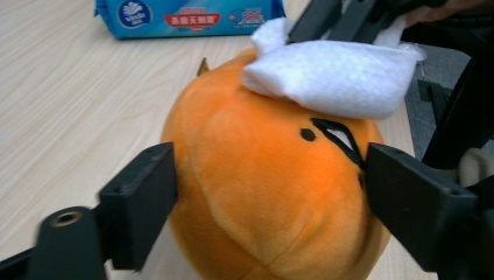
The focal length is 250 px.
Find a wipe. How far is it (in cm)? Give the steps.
Position in the image: (345, 78)
Edge pixels: (245, 68), (414, 68)
Span in pixels = 414 - 245 = 169 px
True span: about 5.8 cm
Distance = focal length * true span / span in pixels = 250 * 5.8 / 169 = 8.6 cm
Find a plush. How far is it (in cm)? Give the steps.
Position in the image: (272, 219)
Edge pixels: (177, 174), (363, 160)
Span in pixels = sqrt((363 - 177)^2 + (174 - 160)^2) = 187 px
True span: about 6.6 cm
Distance = focal length * true span / span in pixels = 250 * 6.6 / 187 = 8.8 cm
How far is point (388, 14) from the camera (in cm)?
10.0
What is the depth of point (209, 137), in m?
0.093
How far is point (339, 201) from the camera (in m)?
0.087
